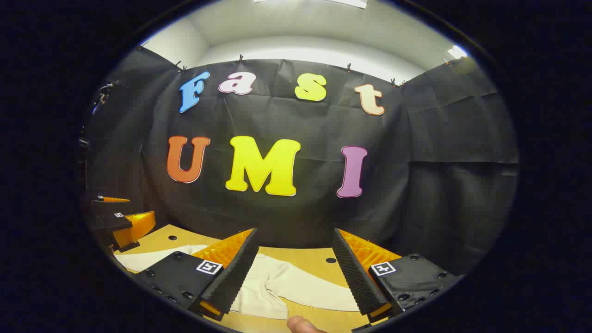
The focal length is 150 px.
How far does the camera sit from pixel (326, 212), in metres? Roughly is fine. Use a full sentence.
The estimated depth of pixel (326, 212) from the camera is 0.79 metres.
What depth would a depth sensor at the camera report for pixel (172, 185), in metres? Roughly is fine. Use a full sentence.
As far as I can tell, pixel (172, 185) is 0.68 metres from the camera.
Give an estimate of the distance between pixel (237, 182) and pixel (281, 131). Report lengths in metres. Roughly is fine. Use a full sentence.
The straight-line distance between pixel (237, 182) and pixel (281, 131) is 0.40 metres.
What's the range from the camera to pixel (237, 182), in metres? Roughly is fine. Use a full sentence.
The camera is separated from pixel (237, 182) by 0.73 metres.
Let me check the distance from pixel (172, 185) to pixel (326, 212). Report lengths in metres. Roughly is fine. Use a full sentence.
Between pixel (172, 185) and pixel (326, 212), the distance is 0.97 metres.
